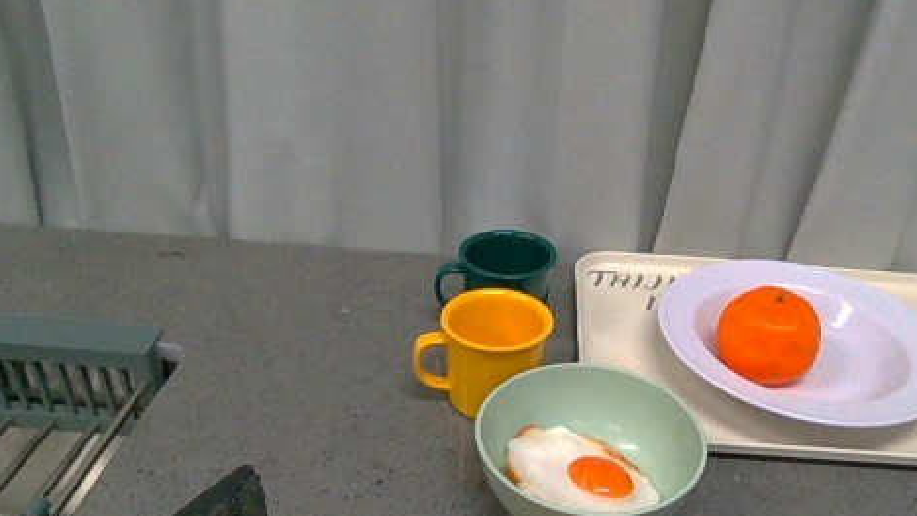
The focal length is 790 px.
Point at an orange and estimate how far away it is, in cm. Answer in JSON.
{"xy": [770, 326], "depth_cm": 56.3}
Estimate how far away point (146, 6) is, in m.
0.639
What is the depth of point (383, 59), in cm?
65.1
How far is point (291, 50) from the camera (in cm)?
65.3
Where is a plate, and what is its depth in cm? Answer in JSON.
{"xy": [882, 371], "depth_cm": 61.7}
